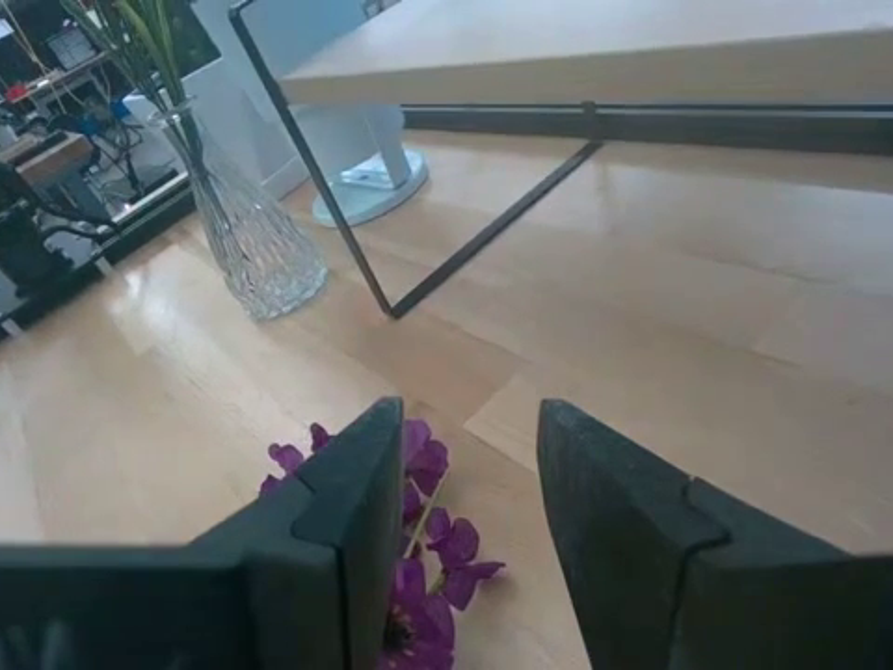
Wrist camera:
> In the camera image, does the vase fail to be on the gripper's left?
No
> Suppose the vase was the goal and the gripper had been traveling to the right as the camera sees it. Has it stopped short or overshot?
Overshot
